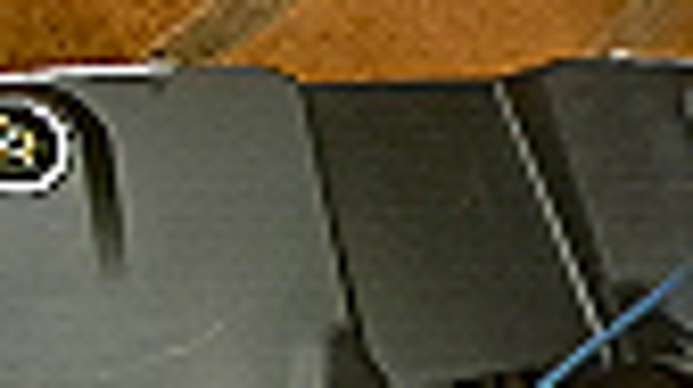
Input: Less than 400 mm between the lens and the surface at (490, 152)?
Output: No
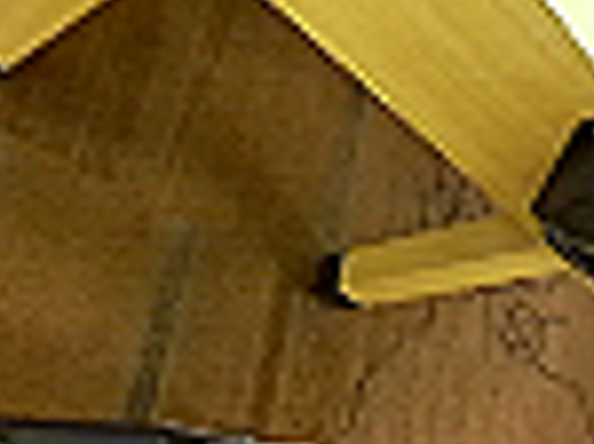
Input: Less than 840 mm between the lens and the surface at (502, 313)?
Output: No
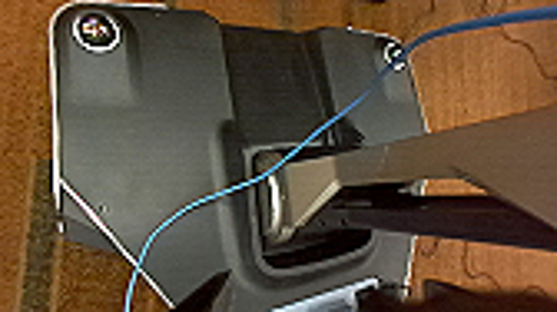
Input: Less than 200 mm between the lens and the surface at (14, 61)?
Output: No
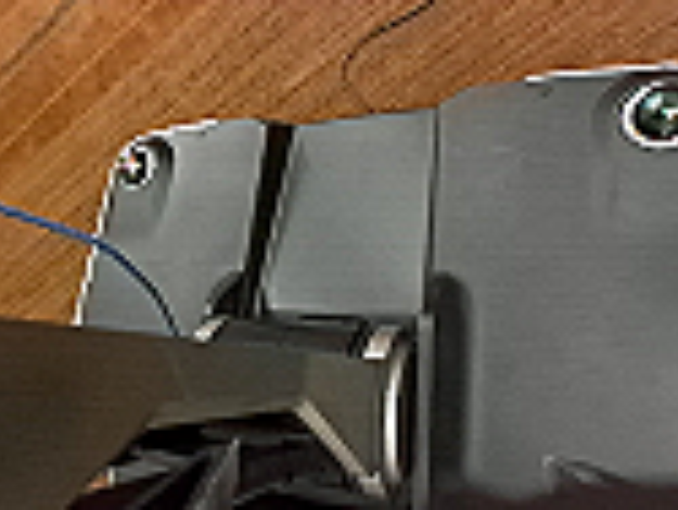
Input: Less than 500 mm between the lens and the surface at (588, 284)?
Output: Yes
